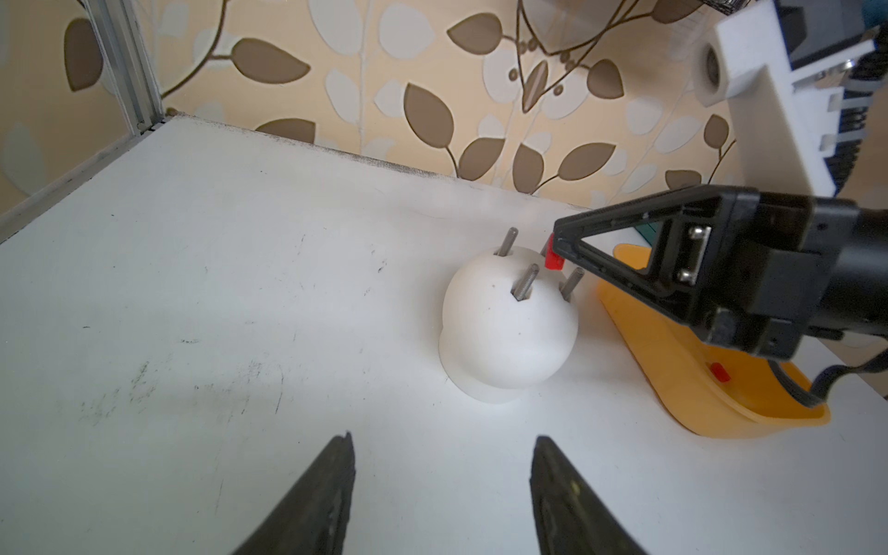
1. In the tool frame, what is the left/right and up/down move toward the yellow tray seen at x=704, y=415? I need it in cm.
right by 25.6 cm / down by 16.2 cm
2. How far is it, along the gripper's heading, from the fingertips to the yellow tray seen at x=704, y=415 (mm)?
about 150 mm
